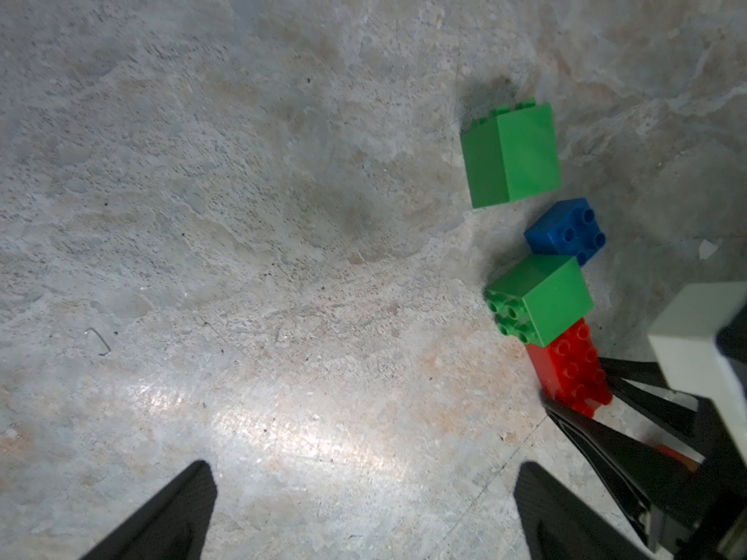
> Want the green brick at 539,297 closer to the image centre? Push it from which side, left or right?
Right
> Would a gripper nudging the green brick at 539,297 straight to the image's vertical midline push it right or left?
Left
